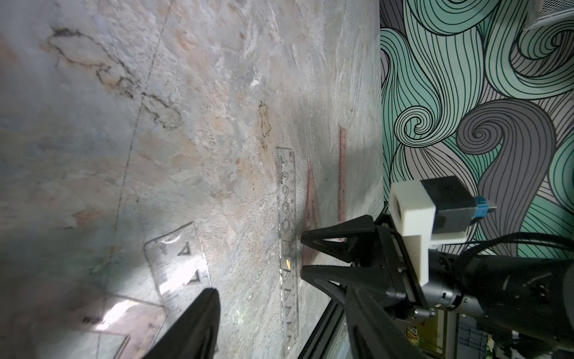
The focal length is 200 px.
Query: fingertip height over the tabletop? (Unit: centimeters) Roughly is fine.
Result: The tips are 7 cm up.
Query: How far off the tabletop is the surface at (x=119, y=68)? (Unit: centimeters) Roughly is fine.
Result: It's 0 cm up.
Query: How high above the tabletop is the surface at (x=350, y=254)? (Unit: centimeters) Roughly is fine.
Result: It's 4 cm up.
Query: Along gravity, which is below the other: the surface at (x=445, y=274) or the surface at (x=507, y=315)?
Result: The surface at (x=445, y=274) is lower.
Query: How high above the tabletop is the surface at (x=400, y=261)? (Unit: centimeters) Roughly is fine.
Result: Its height is 10 cm.
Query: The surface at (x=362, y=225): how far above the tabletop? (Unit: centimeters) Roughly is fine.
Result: It's 6 cm up.
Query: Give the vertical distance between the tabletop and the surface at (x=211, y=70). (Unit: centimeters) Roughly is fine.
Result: Its height is 0 cm.
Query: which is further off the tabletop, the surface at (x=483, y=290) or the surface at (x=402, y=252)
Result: It's the surface at (x=483, y=290).
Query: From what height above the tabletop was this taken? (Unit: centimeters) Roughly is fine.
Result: It's 12 cm up.
